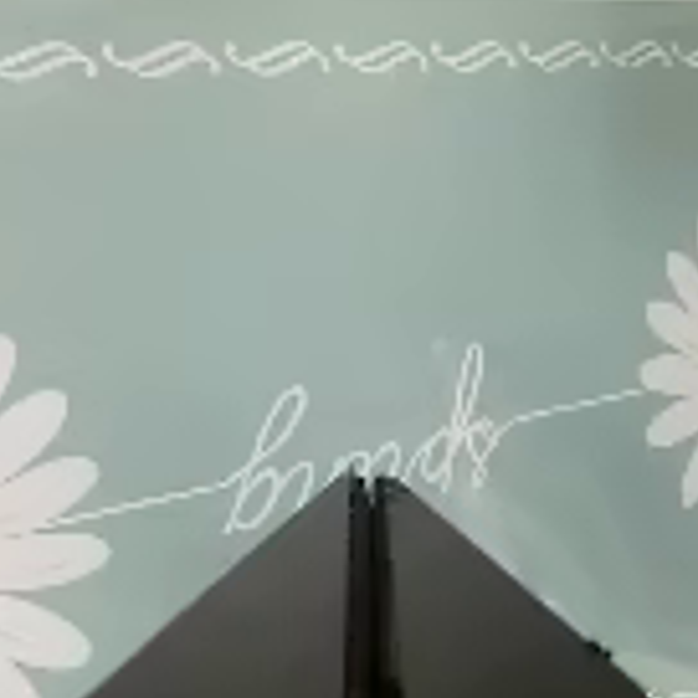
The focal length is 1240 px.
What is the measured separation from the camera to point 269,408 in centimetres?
34.1

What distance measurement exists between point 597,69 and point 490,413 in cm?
12.1

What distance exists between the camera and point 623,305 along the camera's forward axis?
0.41 m

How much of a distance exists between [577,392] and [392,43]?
128 mm

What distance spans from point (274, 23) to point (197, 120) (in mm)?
37

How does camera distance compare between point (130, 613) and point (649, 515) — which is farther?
point (649, 515)

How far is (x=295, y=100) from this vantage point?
0.34 m

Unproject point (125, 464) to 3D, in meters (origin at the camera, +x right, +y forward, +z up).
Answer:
(-0.057, 0.320, -0.030)

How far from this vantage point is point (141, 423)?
0.32m

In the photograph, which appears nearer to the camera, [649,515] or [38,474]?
[38,474]

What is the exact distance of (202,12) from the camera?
1.079 feet

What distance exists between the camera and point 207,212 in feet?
1.08

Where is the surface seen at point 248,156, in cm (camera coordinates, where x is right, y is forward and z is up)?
(-2.7, 33.7, 5.3)

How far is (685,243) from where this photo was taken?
0.43m

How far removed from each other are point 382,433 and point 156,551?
0.08m

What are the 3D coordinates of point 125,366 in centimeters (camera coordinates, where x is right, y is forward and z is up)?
(-5.7, 31.9, -0.5)

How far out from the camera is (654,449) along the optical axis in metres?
0.42

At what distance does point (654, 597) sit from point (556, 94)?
0.17 m

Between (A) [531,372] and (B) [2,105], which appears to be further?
(A) [531,372]

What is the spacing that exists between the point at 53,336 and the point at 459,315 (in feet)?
0.41

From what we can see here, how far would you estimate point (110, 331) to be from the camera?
1.040ft
